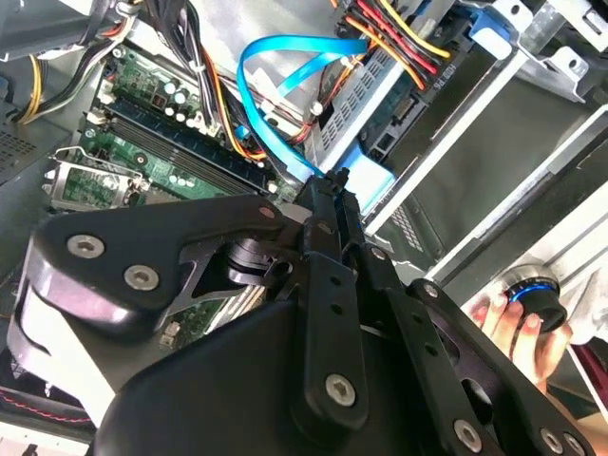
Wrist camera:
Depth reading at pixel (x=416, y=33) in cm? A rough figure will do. 16 centimeters
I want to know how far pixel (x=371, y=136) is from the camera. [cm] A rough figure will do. 18 centimeters
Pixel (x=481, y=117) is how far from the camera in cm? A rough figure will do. 26 centimeters
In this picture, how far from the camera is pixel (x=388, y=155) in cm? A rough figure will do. 18 centimeters
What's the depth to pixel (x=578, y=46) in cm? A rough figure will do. 15 centimeters
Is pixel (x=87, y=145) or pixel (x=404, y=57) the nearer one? pixel (x=404, y=57)
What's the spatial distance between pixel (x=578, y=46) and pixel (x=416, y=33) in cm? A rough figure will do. 6 centimeters
